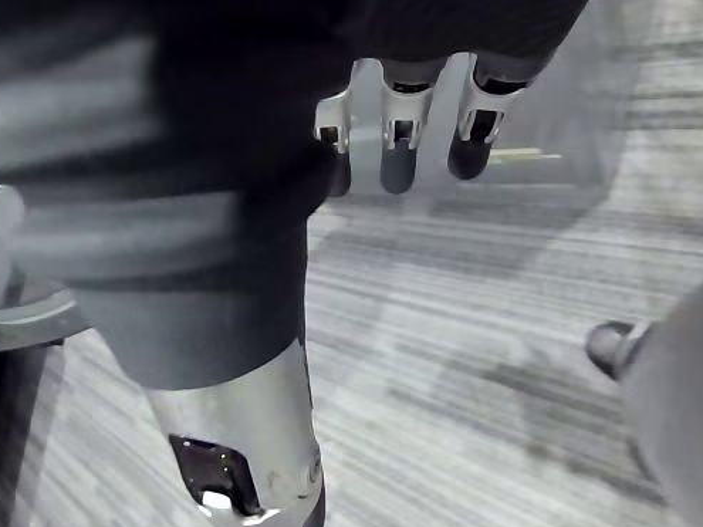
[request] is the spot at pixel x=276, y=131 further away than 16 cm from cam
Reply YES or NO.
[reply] NO
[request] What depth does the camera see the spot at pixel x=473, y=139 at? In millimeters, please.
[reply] 165 mm
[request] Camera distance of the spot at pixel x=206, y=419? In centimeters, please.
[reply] 7.7 cm
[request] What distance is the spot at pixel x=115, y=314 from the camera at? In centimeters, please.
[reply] 6.8 cm
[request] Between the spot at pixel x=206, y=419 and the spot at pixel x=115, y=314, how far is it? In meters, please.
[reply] 0.025 m
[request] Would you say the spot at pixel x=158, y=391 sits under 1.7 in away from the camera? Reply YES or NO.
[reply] NO
